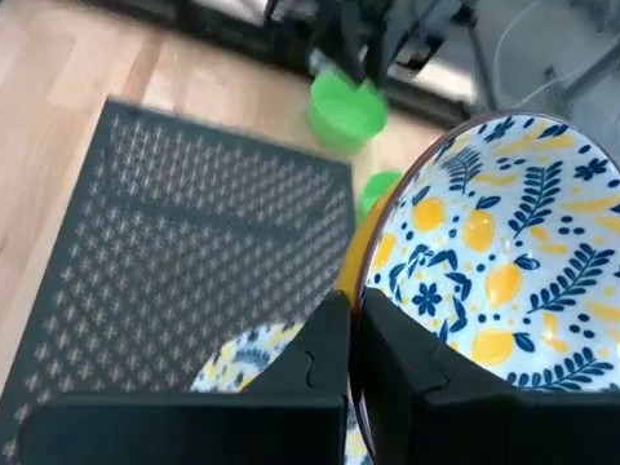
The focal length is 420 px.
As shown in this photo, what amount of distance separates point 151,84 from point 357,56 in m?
0.27

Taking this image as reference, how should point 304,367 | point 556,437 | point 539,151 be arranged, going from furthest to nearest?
point 539,151 > point 304,367 > point 556,437

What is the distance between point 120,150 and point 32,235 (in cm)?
14.2

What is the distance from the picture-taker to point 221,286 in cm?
28.7

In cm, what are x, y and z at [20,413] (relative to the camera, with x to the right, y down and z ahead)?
(-14.9, 9.3, 21.1)

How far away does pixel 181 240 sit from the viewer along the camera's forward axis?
290mm

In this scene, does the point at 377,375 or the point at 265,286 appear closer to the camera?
the point at 377,375

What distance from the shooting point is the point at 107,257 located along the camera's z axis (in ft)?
0.87

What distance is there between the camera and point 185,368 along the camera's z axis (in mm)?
253

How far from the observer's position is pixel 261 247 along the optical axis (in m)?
0.31

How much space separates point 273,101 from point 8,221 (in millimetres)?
346

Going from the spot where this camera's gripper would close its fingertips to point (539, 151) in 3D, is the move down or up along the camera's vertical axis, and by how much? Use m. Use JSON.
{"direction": "up", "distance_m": 0.046}

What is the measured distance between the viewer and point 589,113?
2.87 metres

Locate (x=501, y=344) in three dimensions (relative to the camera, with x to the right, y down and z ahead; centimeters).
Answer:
(7.0, 4.1, 15.2)

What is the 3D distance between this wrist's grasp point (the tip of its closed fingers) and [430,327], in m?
0.05

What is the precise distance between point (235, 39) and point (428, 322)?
0.54 m

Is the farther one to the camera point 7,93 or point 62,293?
point 7,93

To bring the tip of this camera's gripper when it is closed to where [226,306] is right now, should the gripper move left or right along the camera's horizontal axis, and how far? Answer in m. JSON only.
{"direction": "left", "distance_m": 0.066}

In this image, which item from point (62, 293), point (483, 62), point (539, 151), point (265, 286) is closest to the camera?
point (539, 151)

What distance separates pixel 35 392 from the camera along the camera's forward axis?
8.56 inches

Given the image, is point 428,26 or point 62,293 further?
point 428,26

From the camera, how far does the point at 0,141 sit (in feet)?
1.33

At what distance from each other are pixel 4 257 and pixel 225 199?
20.2 centimetres

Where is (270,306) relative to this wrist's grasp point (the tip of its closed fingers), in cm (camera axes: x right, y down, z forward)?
(-3.8, 3.3, 18.5)

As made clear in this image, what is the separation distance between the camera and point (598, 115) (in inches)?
114.33

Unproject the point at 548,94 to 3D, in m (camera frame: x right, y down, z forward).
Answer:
(1.560, -0.901, 2.742)

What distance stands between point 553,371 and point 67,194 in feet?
1.37
